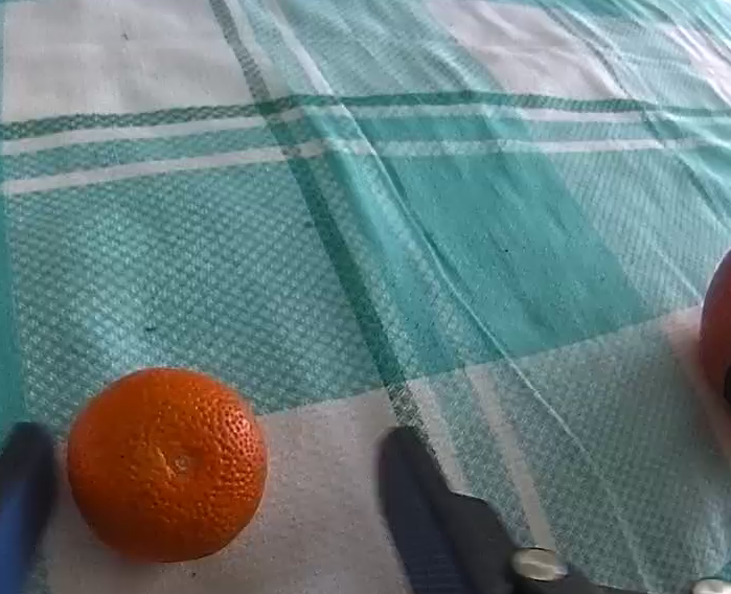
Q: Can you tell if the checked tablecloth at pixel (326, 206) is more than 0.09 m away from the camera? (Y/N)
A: Y
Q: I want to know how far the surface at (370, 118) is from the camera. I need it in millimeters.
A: about 202 mm
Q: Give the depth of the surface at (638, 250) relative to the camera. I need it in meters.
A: about 0.207 m
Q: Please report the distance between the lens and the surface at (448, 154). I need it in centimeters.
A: about 20.4 cm
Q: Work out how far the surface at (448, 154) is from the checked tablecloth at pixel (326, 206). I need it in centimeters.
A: about 5.3 cm
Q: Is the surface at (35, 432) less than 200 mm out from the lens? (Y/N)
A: Y
